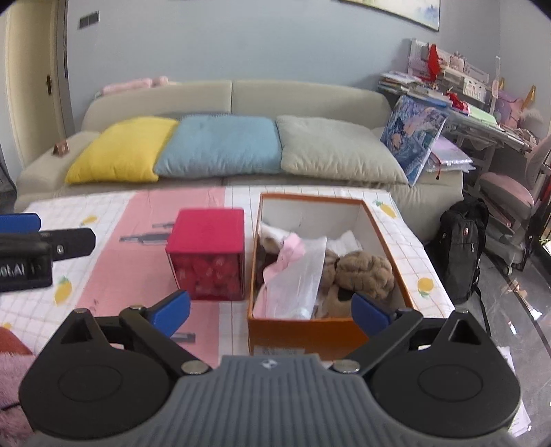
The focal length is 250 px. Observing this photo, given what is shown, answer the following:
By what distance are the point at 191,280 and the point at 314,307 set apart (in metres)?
0.205

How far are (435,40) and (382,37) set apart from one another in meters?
0.480

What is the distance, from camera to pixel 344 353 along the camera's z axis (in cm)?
33.6

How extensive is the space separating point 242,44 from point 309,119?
79.8 cm

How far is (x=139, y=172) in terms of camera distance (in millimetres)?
762

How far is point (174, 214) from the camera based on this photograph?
2.139 ft

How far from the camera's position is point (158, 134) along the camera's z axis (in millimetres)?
886

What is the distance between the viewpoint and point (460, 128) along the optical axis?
3.352ft

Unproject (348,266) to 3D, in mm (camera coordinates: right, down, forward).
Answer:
(107, 49, 347)

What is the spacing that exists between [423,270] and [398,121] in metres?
0.732

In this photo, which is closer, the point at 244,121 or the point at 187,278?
the point at 187,278

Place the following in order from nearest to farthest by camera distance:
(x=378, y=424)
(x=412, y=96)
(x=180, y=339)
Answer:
(x=378, y=424) → (x=180, y=339) → (x=412, y=96)

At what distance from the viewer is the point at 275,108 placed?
4.382 ft

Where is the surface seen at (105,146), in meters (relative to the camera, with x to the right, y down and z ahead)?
(-0.628, -0.321, 0.793)

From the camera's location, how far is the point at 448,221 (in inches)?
32.84

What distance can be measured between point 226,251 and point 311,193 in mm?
434

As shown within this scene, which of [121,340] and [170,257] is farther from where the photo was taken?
[170,257]

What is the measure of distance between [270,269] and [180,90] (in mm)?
1346

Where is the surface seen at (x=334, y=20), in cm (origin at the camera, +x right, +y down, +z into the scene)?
(40.4, -134.1, 119.2)

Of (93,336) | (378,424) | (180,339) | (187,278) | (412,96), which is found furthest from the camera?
(412,96)

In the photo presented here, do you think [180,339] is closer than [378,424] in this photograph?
No

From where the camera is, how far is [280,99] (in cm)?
132.7

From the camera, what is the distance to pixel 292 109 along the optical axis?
1.344m
